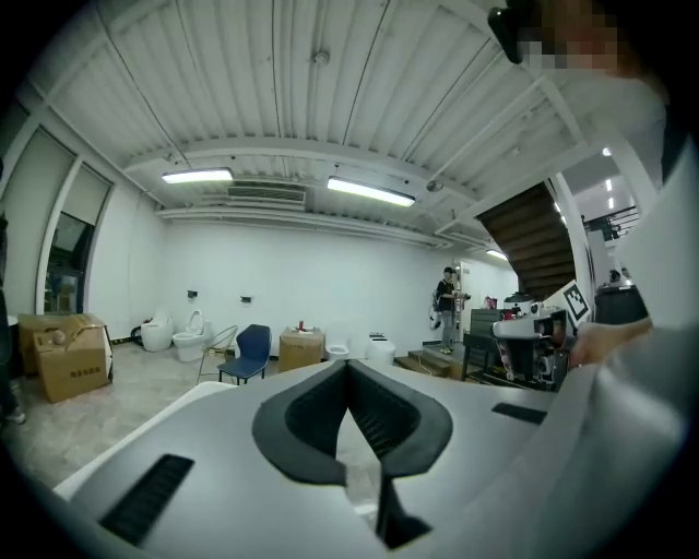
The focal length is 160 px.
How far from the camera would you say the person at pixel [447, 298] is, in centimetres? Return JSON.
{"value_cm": 321.3}

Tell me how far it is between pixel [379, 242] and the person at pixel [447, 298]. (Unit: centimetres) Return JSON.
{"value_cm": 192.2}

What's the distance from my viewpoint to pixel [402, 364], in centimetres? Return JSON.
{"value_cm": 274.1}

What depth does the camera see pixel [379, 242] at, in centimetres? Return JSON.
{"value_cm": 329.3}

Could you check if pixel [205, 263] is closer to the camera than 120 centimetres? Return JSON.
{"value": false}

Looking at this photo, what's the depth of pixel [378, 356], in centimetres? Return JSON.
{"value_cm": 251.6}

